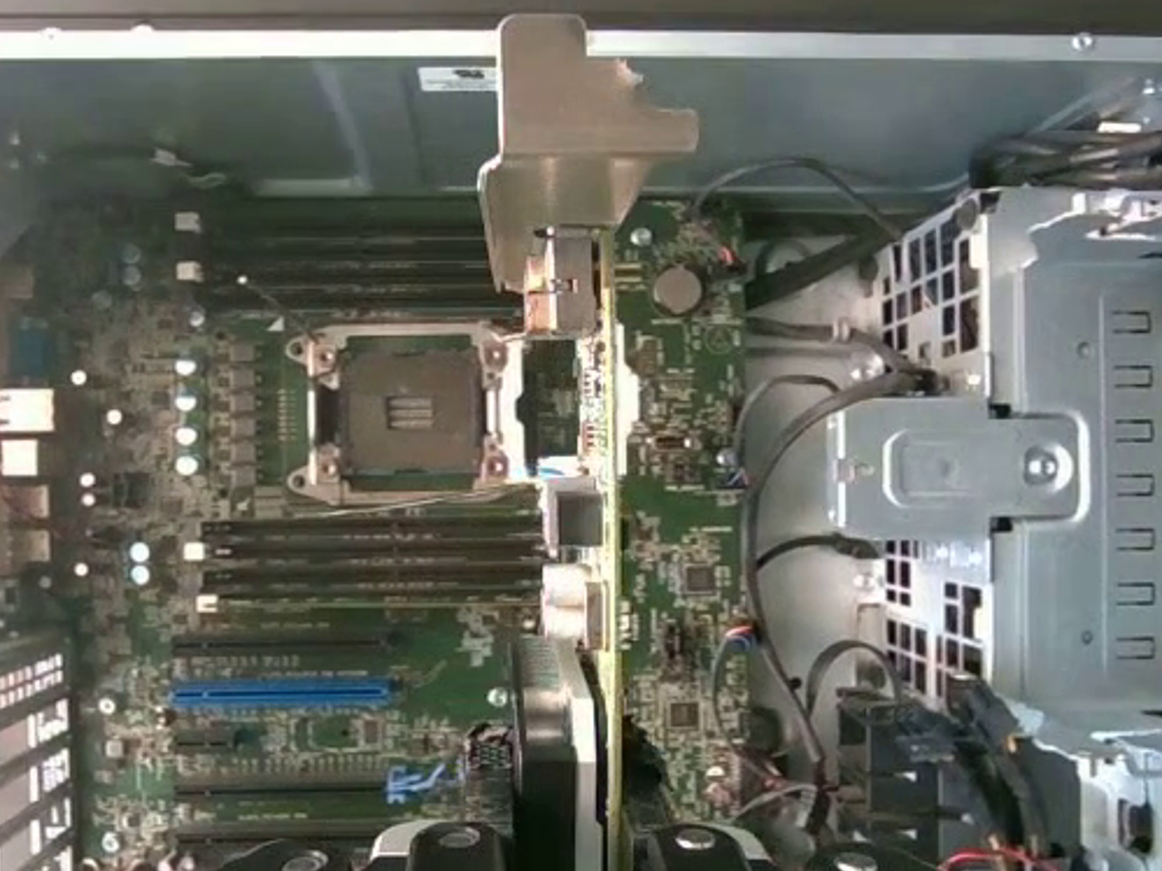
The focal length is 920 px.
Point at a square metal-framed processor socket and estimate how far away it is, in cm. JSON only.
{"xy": [415, 420], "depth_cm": 38.7}
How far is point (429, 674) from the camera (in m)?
0.39
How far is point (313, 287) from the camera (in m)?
0.39
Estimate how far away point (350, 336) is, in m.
0.39
